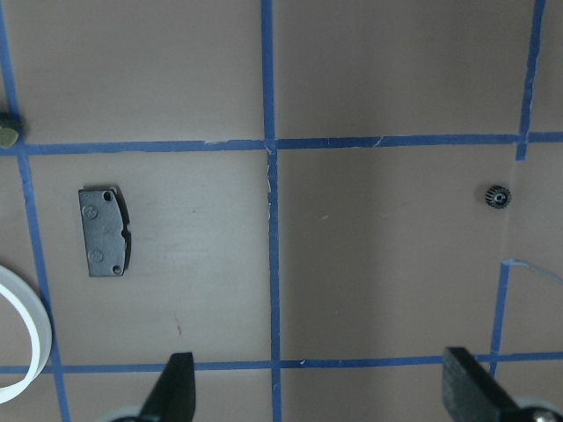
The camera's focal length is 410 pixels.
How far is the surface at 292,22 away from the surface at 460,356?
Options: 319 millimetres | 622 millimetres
319 millimetres
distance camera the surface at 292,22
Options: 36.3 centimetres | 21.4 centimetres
36.3 centimetres
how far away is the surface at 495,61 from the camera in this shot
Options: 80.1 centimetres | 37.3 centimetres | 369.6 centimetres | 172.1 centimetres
37.3 centimetres
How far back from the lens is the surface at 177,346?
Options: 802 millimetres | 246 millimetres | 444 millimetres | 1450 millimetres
444 millimetres
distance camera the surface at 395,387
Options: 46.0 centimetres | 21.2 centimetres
46.0 centimetres
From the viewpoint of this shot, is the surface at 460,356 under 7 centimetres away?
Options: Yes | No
No
